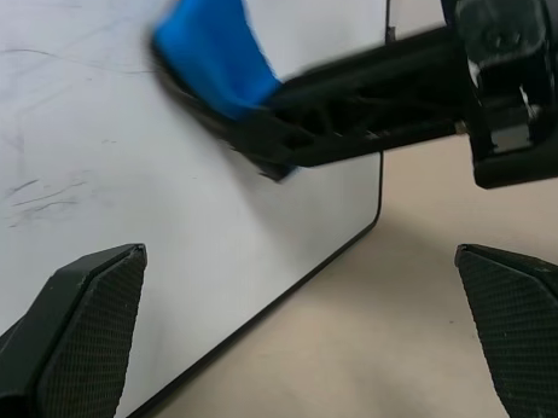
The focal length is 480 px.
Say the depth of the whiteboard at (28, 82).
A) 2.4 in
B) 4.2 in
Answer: B
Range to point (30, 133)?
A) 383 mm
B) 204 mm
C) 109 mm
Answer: C
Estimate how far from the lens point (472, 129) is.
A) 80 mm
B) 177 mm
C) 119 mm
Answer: C
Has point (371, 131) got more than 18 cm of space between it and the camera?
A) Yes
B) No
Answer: B
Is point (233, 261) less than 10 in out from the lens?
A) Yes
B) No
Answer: A
